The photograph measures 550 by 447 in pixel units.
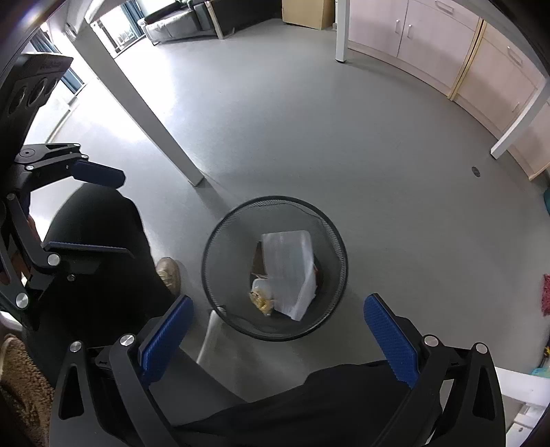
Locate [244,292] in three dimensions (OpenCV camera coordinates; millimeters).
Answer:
(-93, 159, 596)

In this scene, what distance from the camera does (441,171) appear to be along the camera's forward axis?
0.65 m

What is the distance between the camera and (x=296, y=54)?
3.120 ft

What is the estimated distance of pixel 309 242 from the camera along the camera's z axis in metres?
0.50

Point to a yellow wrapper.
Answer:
(261, 302)

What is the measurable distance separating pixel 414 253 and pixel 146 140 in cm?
130.6

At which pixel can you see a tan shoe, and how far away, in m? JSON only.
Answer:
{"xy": [169, 273], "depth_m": 0.625}

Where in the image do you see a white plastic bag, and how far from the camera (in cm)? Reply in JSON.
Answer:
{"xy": [292, 267], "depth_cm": 49.3}

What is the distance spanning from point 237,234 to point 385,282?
45.7cm

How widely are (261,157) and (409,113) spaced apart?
74.4cm

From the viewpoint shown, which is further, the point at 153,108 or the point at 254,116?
the point at 153,108

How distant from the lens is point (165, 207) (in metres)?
0.75

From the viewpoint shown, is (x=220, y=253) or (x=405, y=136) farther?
(x=405, y=136)

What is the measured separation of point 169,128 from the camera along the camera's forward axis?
0.88 meters

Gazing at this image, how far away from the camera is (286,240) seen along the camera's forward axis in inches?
20.34

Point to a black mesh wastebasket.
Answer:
(275, 198)

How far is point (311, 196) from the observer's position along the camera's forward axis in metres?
0.68

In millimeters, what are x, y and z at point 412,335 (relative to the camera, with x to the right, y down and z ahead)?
(59, 43, 72)

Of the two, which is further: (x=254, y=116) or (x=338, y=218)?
(x=254, y=116)

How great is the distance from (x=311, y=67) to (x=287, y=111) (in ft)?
1.44

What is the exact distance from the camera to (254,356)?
1.885ft
